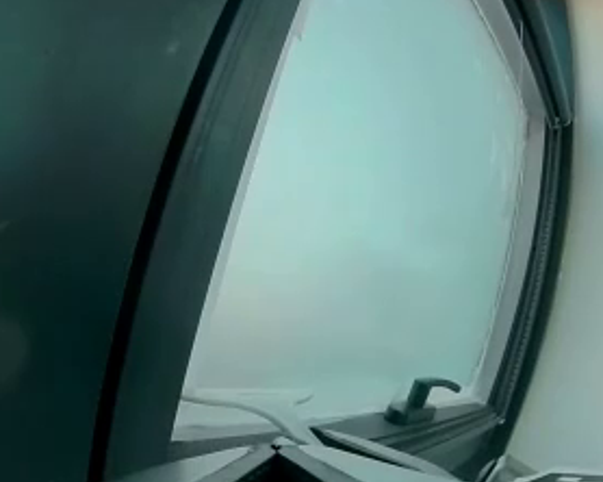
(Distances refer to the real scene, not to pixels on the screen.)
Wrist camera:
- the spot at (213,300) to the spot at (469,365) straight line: 65.0 centimeters
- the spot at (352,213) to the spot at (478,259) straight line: 39.2 centimeters
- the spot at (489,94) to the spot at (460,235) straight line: 30.4 centimeters
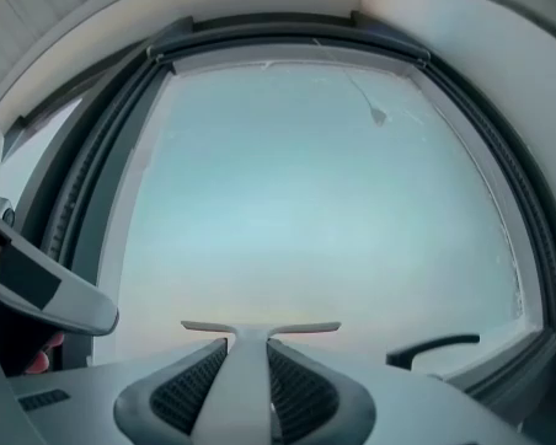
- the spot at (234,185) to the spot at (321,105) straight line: 27.2 centimeters
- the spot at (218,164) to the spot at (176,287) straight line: 19.8 centimeters
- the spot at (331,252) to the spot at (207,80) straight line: 54.0 centimeters
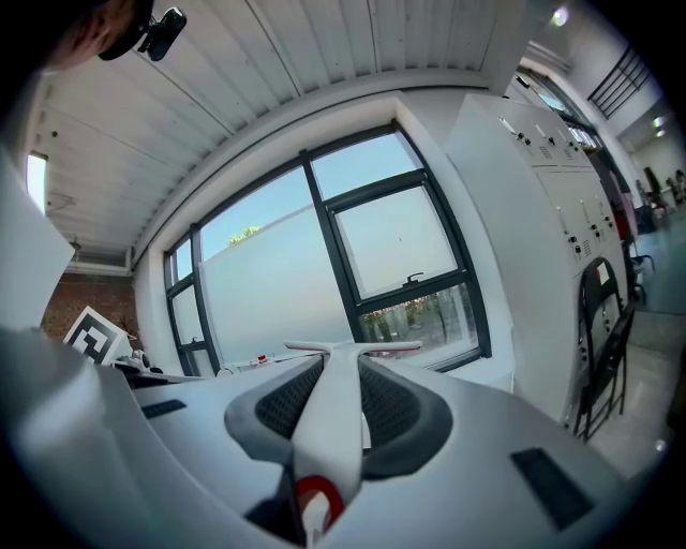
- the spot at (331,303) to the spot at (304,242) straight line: 55.6 centimeters
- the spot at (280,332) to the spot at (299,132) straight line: 176.9 centimeters
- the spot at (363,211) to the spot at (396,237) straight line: 33.8 centimeters
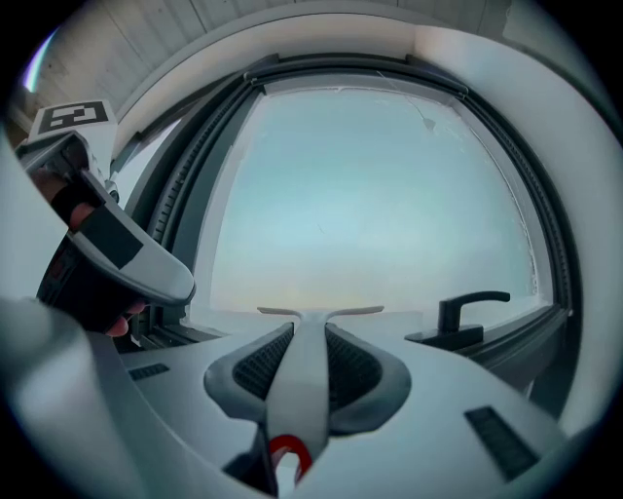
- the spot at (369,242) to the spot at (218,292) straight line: 24.1 centimeters
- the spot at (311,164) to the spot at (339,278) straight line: 21.4 centimeters
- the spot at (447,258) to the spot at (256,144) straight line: 44.9 centimeters
